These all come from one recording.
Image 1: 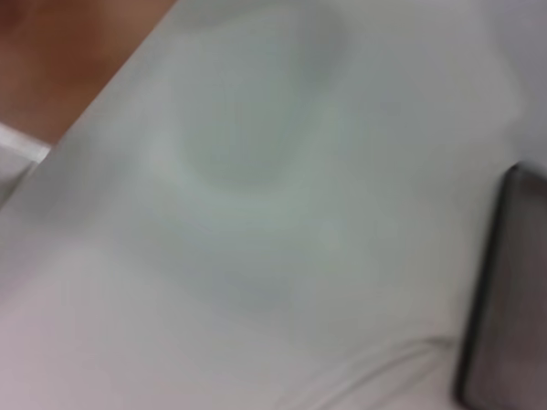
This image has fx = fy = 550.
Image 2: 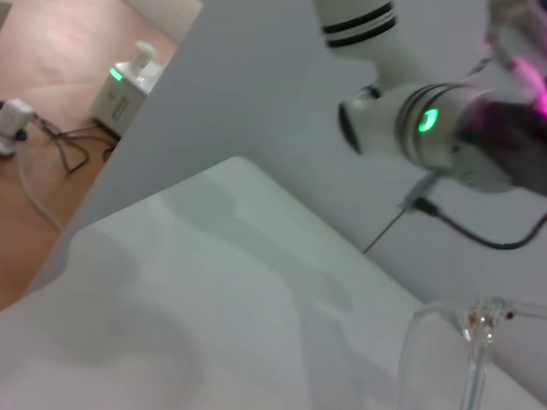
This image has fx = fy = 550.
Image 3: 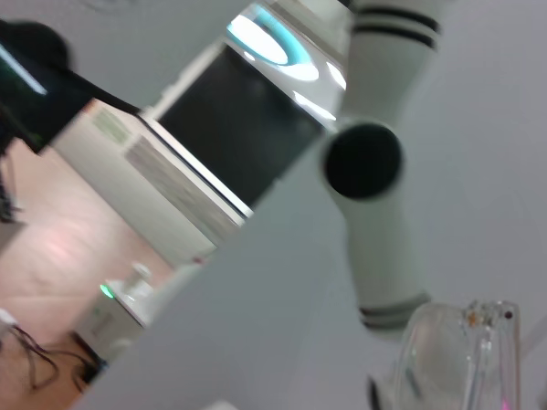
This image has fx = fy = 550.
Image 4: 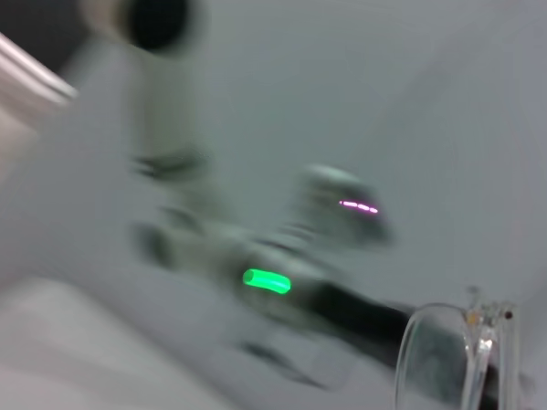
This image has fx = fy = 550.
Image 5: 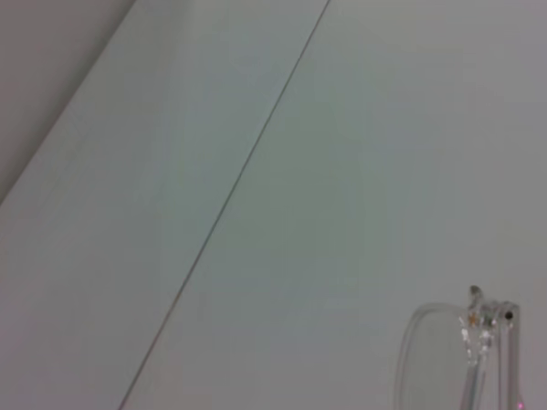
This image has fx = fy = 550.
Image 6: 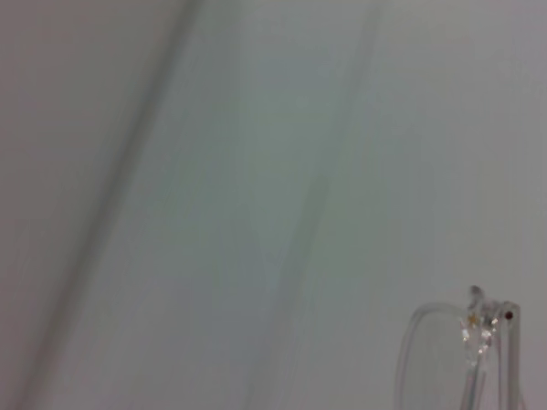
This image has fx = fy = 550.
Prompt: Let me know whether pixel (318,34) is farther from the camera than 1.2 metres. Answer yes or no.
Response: no

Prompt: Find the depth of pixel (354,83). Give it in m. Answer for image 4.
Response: It's roughly 0.701 metres from the lens.

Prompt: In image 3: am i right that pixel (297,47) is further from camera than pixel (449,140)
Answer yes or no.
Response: yes

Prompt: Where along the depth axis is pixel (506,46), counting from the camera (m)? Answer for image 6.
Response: Close to 0.466 metres.

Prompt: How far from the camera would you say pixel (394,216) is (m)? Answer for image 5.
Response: 0.432 metres, roughly.

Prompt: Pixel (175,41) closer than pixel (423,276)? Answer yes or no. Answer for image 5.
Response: no

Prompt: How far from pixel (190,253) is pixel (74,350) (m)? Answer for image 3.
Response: I'd say 1.264 metres.

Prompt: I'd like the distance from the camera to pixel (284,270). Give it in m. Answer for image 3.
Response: Somewhere near 0.709 metres.

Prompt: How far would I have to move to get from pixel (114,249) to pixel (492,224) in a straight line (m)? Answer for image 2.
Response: About 0.475 metres apart.

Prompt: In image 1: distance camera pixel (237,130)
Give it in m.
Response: It's about 0.321 metres away.

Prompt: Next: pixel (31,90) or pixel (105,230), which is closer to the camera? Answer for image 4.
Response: Pixel (105,230) is closer to the camera.

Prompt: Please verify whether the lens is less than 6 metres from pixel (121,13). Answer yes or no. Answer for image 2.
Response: yes

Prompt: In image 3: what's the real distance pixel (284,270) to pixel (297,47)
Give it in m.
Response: Straight line: 2.453 metres.

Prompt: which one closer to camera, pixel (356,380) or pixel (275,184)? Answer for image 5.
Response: That's pixel (356,380).

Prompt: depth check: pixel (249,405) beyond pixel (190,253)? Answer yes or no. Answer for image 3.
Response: no

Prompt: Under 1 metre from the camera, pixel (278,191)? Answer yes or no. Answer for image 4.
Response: yes

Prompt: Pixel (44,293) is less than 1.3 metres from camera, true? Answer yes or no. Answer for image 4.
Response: yes

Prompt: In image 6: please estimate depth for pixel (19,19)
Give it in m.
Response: About 0.537 metres.

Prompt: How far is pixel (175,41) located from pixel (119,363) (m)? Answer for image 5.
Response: About 0.379 metres apart.

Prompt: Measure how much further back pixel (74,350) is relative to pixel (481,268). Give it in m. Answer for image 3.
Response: 1.048 metres.

